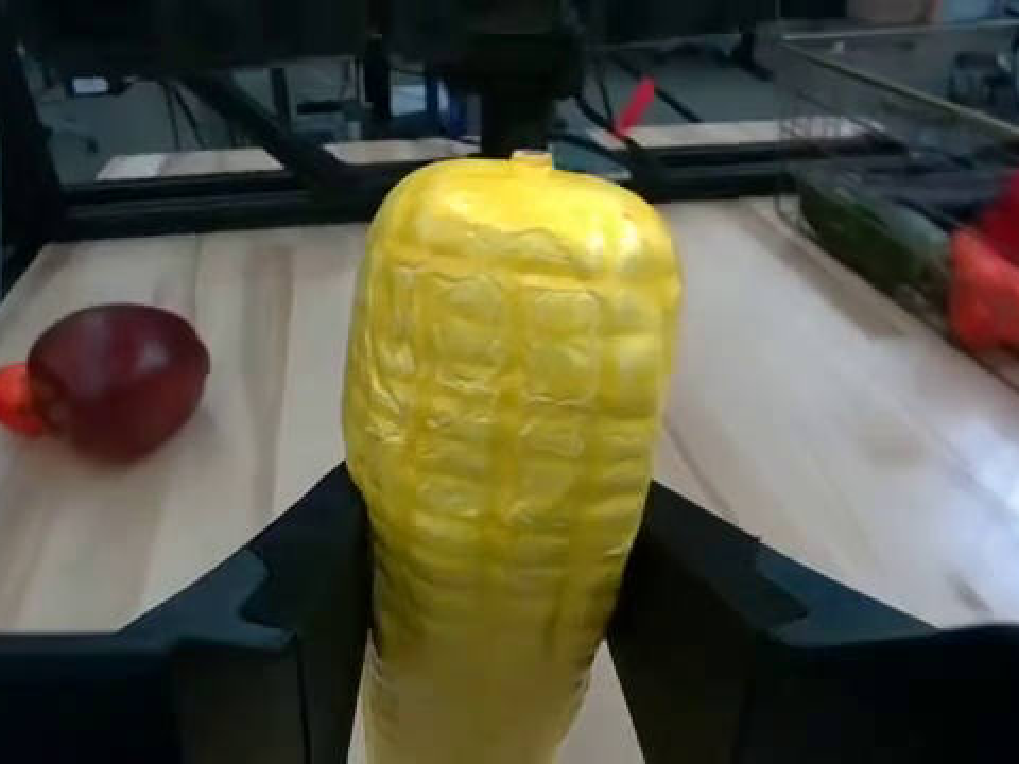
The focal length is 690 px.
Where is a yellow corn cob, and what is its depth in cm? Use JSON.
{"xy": [512, 433], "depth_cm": 7.2}
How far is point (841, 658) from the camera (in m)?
0.050
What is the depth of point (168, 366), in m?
0.308
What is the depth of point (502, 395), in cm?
7.1
